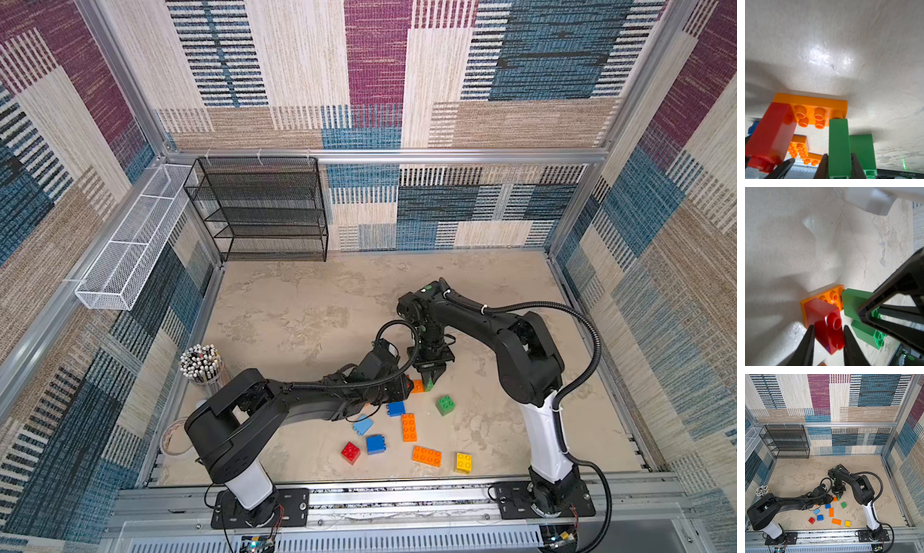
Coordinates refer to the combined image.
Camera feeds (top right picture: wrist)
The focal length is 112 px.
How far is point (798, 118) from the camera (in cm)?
11.0
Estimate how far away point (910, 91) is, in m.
0.087
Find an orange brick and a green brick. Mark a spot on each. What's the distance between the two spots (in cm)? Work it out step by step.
Orange brick: pixel (812, 102), depth ≈ 9.7 cm
Green brick: pixel (839, 145), depth ≈ 8.0 cm
Gap across the image ≈ 3.7 cm
Depth gap = 9.7 - 8.0 = 1.7 cm
Straight-line distance = sqrt(gap across the image^2 + depth gap^2) = sqrt(3.7^2 + 1.7^2) = 4.1 cm
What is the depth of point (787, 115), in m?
0.094
